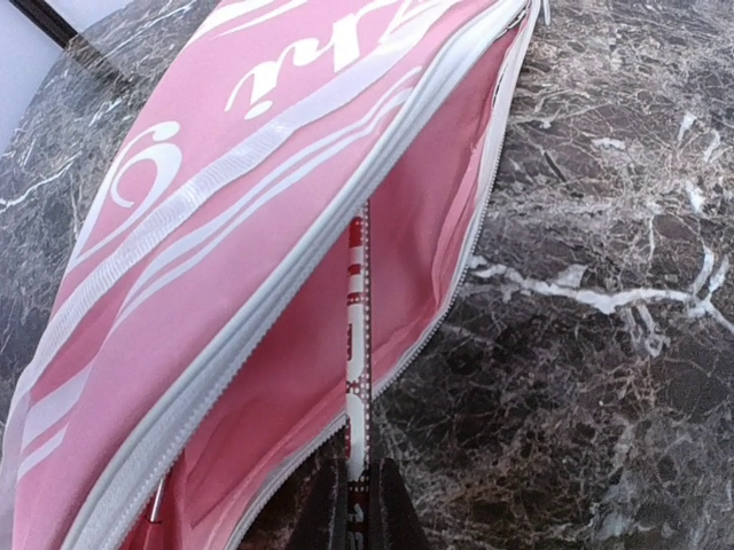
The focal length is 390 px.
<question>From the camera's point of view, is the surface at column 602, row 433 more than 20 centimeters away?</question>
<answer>No</answer>
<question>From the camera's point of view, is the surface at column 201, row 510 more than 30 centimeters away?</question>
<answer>No</answer>
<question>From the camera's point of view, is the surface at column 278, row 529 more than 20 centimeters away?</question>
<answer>No</answer>
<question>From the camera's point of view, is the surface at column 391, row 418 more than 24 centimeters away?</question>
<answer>No</answer>
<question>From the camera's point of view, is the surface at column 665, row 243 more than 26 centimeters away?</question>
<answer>No</answer>
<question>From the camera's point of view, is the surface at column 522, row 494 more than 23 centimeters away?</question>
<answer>No</answer>
